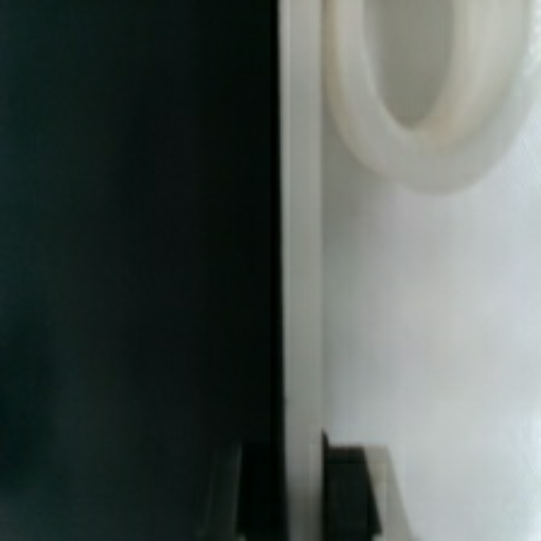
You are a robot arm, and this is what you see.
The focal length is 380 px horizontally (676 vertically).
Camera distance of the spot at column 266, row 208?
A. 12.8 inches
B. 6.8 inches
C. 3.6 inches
C.
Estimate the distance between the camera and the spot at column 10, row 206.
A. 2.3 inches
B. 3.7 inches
B.
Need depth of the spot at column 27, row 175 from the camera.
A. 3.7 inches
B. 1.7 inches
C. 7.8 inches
A.
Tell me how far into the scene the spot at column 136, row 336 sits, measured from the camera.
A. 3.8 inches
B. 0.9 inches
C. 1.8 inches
A.
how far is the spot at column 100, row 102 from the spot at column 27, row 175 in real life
0.8 inches.
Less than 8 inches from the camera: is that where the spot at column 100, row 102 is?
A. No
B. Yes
B.
